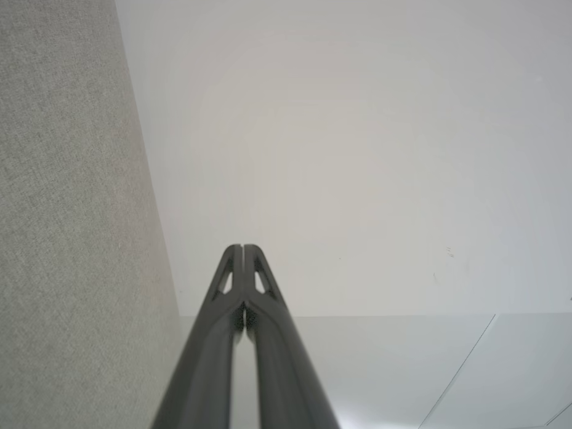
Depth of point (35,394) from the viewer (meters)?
About 0.172 m
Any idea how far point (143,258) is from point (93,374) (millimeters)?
About 144 mm
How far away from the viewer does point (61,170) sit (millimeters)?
About 196 mm
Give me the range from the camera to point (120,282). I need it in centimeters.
About 29.1 cm
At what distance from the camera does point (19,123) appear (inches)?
About 6.2 in
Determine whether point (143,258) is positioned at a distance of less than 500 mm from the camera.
Yes
